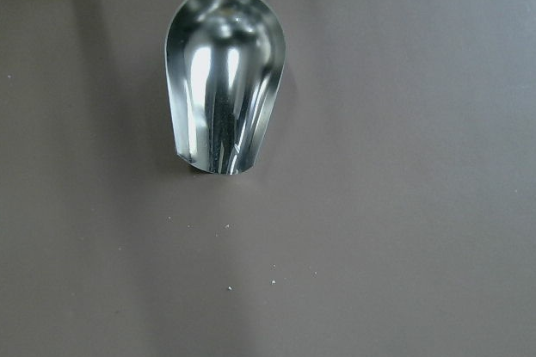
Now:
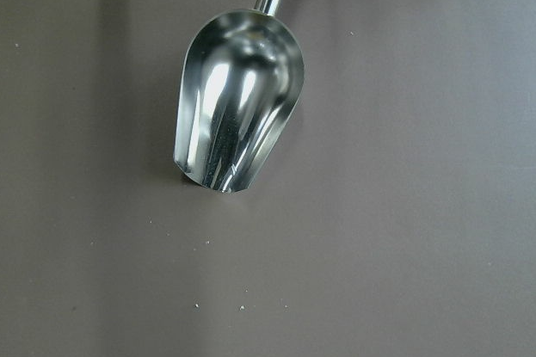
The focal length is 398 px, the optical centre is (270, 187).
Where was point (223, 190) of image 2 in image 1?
[231, 172]
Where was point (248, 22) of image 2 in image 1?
[218, 0]
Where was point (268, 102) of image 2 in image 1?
[256, 75]
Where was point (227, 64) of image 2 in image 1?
[208, 48]
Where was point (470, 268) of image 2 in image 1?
[496, 199]
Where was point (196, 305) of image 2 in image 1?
[229, 288]
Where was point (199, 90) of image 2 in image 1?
[185, 80]
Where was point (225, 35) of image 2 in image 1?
[199, 19]
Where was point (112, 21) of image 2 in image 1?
[90, 31]
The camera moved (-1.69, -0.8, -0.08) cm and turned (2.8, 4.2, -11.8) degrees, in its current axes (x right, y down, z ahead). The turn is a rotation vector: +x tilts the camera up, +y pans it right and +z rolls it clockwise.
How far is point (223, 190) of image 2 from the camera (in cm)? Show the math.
Same point in image 1: (231, 172)
Lens distortion: small
Without the rotation = (231, 172) rotated by (-2.8, -4.2, 11.8) degrees = (203, 181)
Shift in x = 203 - 223 = -20 px
Pixels from centre = 203 - 270 = -67 px
Depth = (focal length * move right - pixels from centre * move ahead) / shift = (398 * (-1.69) - (-67) * (-0.08)) / (-20) = (-672.62 - 5.36) / (-20) = -677.98 / (-20) = 33.9 cm
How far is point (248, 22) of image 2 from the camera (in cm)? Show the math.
Same point in image 1: (218, 0)
Lens distortion: small
Without the rotation = (218, 0) rotated by (-2.8, -4.2, 11.8) degrees = (227, 12)
Shift in x = 227 - 248 = -21 px
Pixels from centre = 227 - 270 = -43 px
Depth = (focal length * move right - pixels from centre * move ahead) / shift = (398 * (-1.69) - (-43) * (-0.08)) / (-21) = (-672.62 - 3.44) / (-21) = -676.06 / (-21) = 32.2 cm
